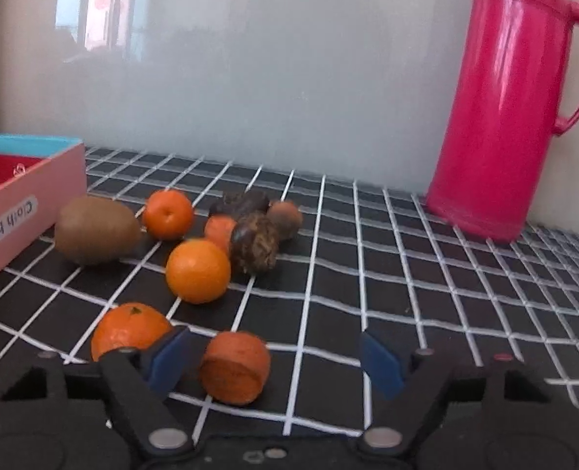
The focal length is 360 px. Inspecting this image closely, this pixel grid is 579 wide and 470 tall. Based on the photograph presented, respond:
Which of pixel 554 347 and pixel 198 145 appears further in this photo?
pixel 198 145

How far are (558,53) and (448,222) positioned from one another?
23.9 centimetres

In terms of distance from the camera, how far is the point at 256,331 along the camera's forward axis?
0.658ft

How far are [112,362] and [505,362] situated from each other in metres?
0.101

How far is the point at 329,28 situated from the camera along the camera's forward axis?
39.6 cm

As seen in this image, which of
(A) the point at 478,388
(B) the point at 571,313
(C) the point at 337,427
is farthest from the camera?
(B) the point at 571,313

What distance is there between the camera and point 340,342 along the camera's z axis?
0.202m

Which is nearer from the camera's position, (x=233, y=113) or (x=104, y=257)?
(x=104, y=257)

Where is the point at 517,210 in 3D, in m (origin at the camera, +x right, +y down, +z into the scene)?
(0.258, -0.029, 0.354)

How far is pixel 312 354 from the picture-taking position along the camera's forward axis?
191 mm

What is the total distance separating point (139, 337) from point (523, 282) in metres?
0.328

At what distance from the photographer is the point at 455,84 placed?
407 mm

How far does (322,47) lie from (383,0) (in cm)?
10.3

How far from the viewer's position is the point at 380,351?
0.106m

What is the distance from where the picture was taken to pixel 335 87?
1.407ft

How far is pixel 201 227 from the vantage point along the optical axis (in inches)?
11.59

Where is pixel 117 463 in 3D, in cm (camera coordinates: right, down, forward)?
(-2.7, 3.6, 4.4)

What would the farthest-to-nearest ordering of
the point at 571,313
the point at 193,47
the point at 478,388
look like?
the point at 193,47 > the point at 571,313 > the point at 478,388

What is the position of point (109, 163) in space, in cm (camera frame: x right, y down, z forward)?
(-21.8, -8.9, 39.9)

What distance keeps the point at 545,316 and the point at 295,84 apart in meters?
0.381

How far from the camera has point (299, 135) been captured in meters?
0.460

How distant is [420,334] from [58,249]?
0.801ft

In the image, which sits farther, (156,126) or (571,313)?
(156,126)
